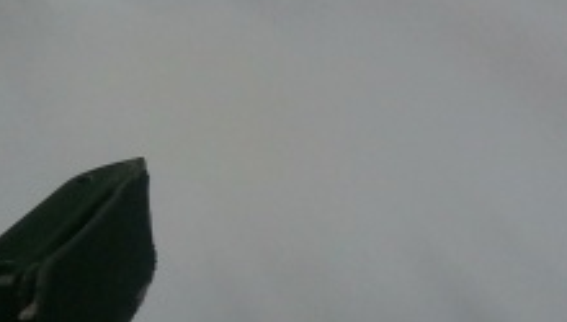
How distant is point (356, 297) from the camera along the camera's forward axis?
8.67 inches

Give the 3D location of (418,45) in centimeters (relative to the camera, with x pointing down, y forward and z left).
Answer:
(-7.1, 34.0, -8.4)

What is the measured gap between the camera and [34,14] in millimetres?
357

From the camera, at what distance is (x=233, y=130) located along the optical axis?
28.5 centimetres

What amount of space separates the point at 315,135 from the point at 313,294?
3.59 inches

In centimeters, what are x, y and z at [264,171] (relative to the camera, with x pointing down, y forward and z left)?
(0.5, 26.6, 0.9)

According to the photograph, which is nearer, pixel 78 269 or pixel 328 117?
pixel 78 269

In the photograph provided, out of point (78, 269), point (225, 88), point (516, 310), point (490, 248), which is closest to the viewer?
point (78, 269)

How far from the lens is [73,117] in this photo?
292mm

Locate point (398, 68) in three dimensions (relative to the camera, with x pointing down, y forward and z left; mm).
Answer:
(-54, 323, -67)

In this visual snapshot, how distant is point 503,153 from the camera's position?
0.275 metres

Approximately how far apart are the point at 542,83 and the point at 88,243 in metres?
0.302

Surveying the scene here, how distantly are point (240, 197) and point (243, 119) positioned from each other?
0.051 meters

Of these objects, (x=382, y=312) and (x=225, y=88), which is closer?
(x=382, y=312)

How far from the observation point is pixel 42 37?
0.340m

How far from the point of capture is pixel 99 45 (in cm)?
33.5

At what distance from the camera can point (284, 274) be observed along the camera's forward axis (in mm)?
228

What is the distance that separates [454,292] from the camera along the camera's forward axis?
0.725ft

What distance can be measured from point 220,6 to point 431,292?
0.759ft

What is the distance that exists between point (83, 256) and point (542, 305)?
19.8 centimetres

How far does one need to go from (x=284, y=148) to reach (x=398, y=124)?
0.202ft

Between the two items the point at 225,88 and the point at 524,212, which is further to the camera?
the point at 225,88

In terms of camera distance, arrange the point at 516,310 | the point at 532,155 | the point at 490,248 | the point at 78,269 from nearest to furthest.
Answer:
1. the point at 78,269
2. the point at 516,310
3. the point at 490,248
4. the point at 532,155
